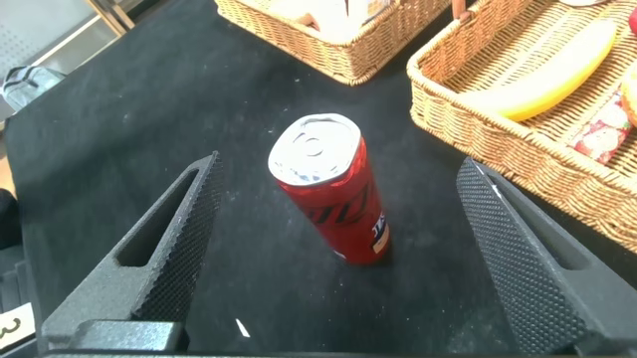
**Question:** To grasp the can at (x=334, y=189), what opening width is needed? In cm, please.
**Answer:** 5 centimetres.

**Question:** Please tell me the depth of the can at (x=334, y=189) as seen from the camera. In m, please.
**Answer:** 0.19 metres.

